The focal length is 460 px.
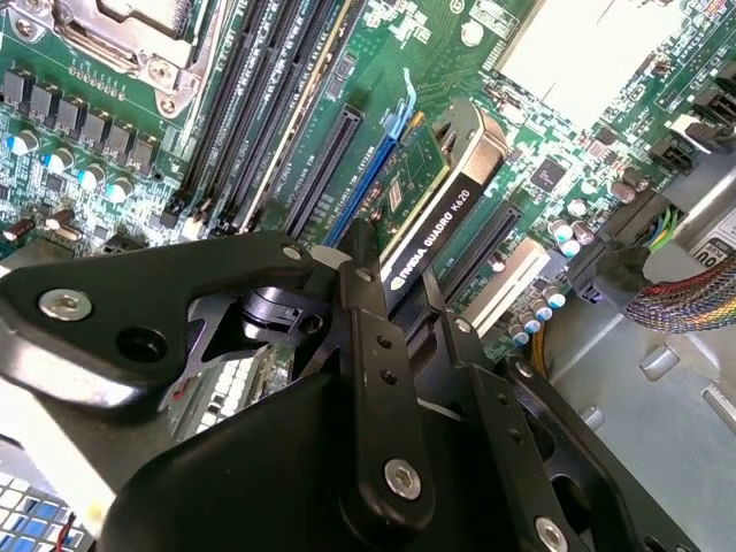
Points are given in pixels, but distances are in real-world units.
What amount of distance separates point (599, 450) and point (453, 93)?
0.139 m

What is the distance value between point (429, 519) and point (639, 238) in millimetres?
164

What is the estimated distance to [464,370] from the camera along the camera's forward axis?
4.11 inches

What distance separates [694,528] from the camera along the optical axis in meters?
0.140

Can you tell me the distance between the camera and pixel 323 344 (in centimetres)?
10.4

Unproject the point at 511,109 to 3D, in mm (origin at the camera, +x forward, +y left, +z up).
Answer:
(183, -58, 67)

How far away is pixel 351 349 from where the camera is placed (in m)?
0.086

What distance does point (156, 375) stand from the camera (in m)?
0.063

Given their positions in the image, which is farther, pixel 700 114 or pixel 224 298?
pixel 700 114

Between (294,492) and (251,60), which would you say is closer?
(294,492)

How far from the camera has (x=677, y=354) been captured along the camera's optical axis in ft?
0.556

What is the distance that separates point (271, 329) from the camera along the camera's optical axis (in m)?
0.111

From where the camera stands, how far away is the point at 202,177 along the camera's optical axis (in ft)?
0.653

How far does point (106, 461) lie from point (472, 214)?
0.177 m

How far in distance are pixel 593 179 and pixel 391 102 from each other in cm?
9.4

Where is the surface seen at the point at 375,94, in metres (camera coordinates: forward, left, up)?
(0.182, -0.003, 0.072)

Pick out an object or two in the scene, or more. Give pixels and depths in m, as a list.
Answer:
- gpu [430,220]: 0.127 m

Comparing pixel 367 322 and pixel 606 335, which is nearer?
pixel 367 322
